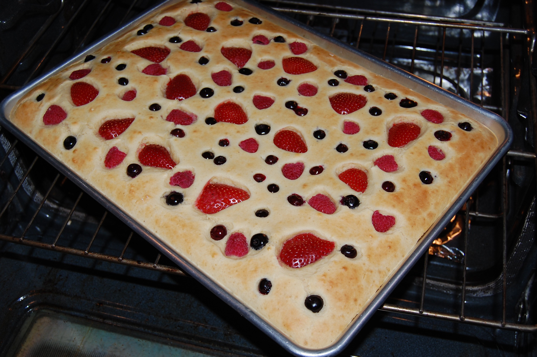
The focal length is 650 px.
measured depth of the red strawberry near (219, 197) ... 60.2 cm.
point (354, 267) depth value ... 56.1 cm.
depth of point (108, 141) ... 65.0 cm.
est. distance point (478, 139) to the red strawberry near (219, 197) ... 26.3 cm.
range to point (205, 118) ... 66.4 cm.
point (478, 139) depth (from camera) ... 64.7 cm.
